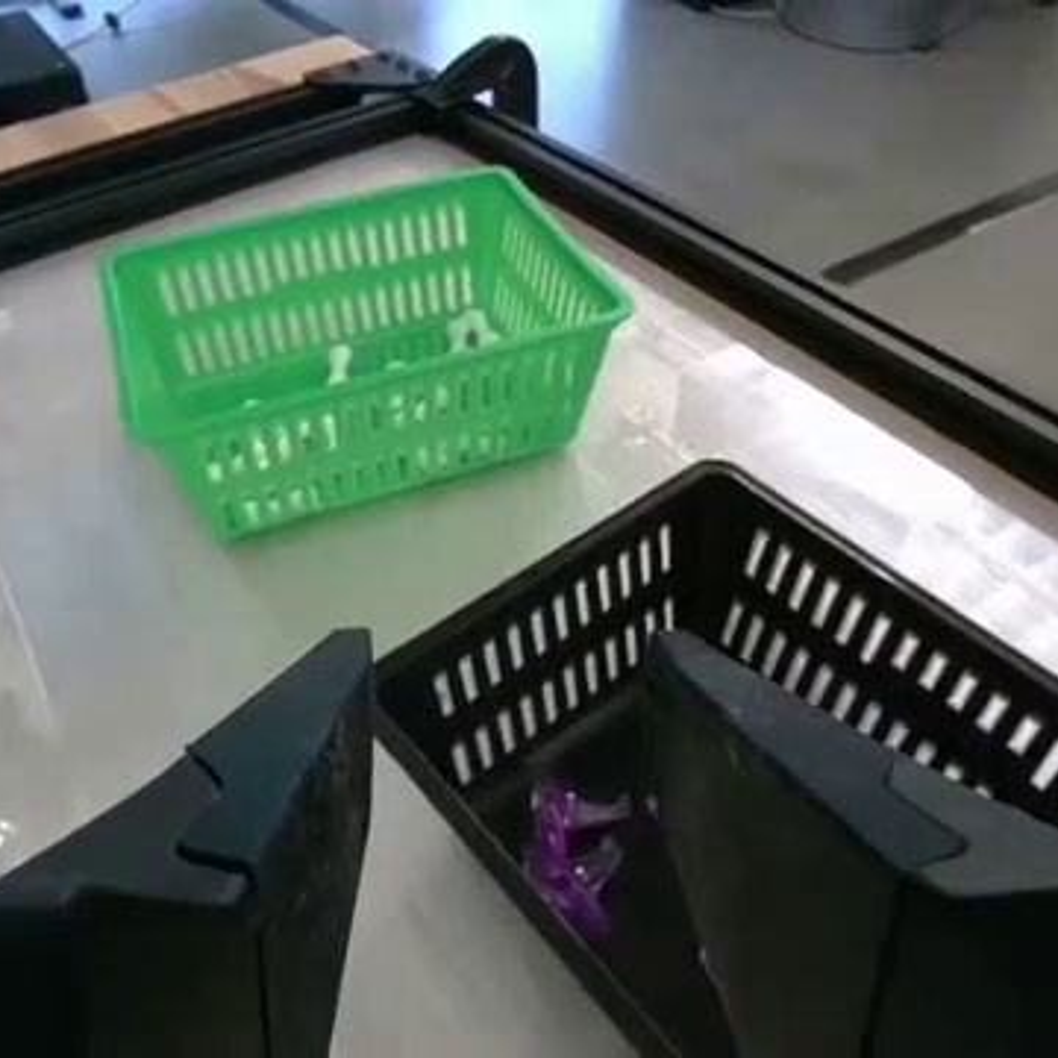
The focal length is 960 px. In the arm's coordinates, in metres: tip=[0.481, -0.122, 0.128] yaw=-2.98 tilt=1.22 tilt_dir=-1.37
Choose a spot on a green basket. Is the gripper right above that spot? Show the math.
Green basket: at (365, 274)
Where the gripper would land: below the image
Offset right in the image ≈ -0.048 m
Offset up in the image ≈ 0.262 m
Image right, in the arm's axes = (cos(yaw), sin(yaw)) = (cos(-2.98), sin(-2.98)) = (-0.987, -0.161)
Image up, in the arm's axes = (-sin(yaw), cos(yaw)) = (0.161, -0.987)
Move = offset right × image right + offset up × image up = -0.048 × (-0.987, -0.161) + 0.262 × (0.161, -0.987) = (0.090, -0.251) m
New position = tip + move = (0.481, -0.122) + (0.090, -0.251) = (0.571, -0.373) m
Length of the move = √(0.090² + (-0.251)²) = 0.267 m
Lined up (within 0.02 m)? 0.267 ≥ 0.02, so no
